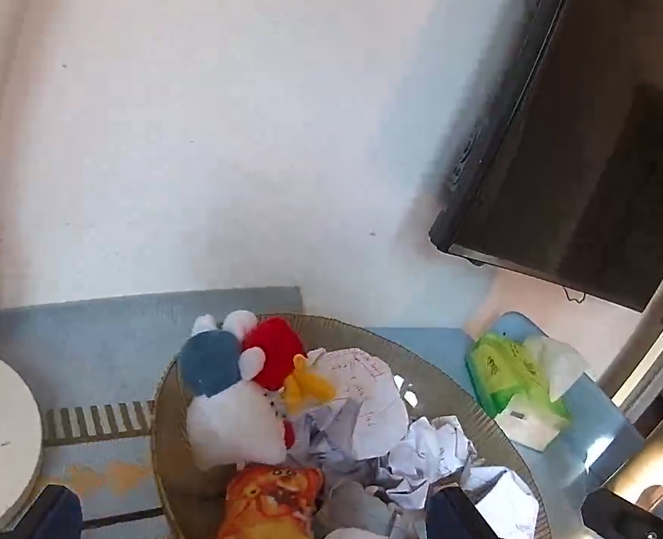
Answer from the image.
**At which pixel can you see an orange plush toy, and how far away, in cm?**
(x=270, y=524), 18.5 centimeters

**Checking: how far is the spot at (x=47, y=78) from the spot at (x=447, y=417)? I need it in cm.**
It comes to 36.1 centimeters.

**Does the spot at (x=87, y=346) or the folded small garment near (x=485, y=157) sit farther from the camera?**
The camera can't see the folded small garment from here.

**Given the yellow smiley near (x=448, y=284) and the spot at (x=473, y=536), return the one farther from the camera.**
I can't spot any yellow smiley.

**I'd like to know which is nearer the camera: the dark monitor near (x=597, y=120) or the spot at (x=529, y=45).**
Going with the spot at (x=529, y=45).

